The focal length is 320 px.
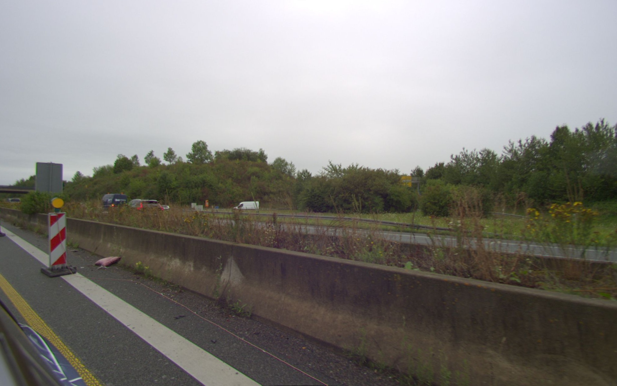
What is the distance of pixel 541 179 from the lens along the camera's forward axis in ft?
148

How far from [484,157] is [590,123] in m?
24.7

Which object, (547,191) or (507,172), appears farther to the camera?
(507,172)

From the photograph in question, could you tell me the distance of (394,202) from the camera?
41962 mm

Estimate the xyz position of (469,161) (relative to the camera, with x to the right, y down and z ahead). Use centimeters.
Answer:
(3596, -641, 6960)

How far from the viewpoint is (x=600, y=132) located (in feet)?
133

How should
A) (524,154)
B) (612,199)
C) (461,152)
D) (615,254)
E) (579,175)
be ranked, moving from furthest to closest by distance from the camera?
1. (461,152)
2. (524,154)
3. (579,175)
4. (612,199)
5. (615,254)

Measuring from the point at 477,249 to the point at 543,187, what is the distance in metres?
43.0

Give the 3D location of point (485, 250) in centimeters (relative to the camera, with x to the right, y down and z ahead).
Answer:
(661, 207, 1167)

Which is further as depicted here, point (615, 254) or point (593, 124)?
point (593, 124)

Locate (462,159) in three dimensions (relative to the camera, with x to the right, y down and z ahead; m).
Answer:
(34.78, -6.88, 70.34)

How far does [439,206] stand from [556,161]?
24494mm

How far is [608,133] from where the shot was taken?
3965 cm

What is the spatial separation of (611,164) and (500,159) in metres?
27.5

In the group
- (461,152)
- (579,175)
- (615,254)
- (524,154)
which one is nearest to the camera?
(615,254)

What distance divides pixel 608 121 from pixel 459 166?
31089mm

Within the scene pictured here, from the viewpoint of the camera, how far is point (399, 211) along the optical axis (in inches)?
1696

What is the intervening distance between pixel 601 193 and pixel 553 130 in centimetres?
1318

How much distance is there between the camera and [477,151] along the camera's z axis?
70769mm

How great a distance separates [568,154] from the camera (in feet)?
139

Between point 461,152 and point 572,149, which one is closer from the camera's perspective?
point 572,149

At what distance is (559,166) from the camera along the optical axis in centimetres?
4242

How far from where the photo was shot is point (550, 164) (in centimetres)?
4498
